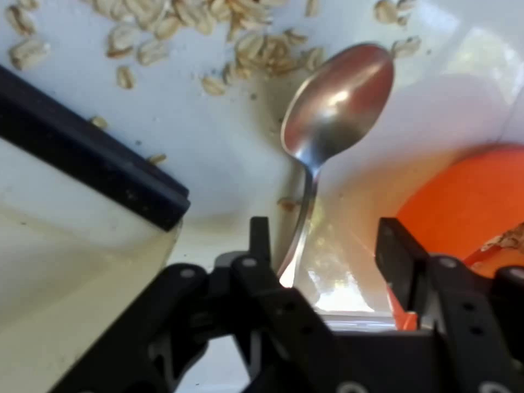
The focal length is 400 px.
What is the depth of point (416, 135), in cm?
16.5
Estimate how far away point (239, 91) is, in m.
0.135
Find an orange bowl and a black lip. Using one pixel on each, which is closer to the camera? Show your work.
Orange bowl: at (498, 196), depth ≈ 14.7 cm
Black lip: at (45, 125), depth ≈ 12.2 cm
Depths: 12.2 < 14.7
Closer: black lip
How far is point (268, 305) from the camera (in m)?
0.095
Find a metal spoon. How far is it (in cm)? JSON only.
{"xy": [338, 103], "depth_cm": 14.0}
